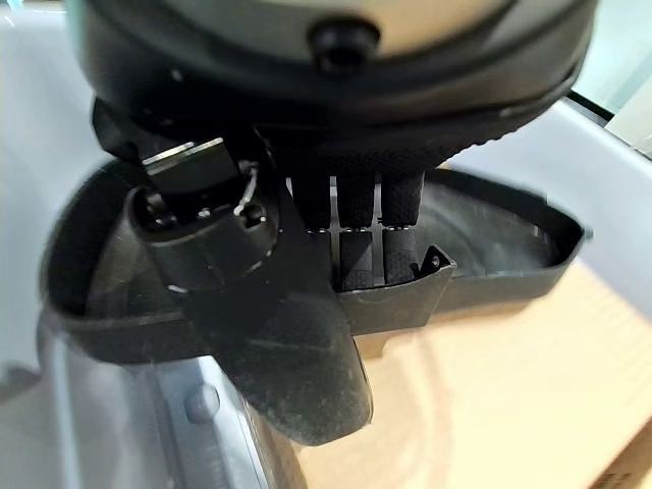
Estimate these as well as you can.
| measured depth of point x=315, y=459 | 110 mm |
| point x=243, y=387 depth from viewpoint | 69 mm |
| real distance point x=315, y=459 to point x=243, y=387 | 62 mm |
| point x=288, y=392 depth from viewpoint | 72 mm |
| camera-to-point x=446, y=377 distance | 138 mm |
| direct distance point x=483, y=301–point x=446, y=377 | 38 mm |
